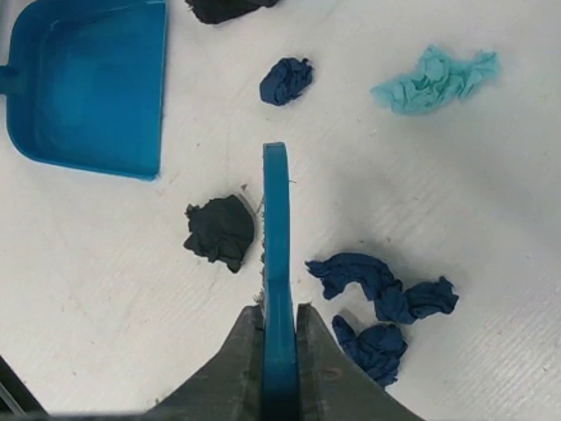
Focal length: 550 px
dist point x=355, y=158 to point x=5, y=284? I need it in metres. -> I get 0.288 m.
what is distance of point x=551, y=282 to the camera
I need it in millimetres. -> 309 mm from the camera.
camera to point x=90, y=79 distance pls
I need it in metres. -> Its depth is about 0.405 m.
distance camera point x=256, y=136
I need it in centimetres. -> That's 36.7 cm.
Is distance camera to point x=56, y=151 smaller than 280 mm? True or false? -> False
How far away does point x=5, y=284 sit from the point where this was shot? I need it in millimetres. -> About 425 mm.
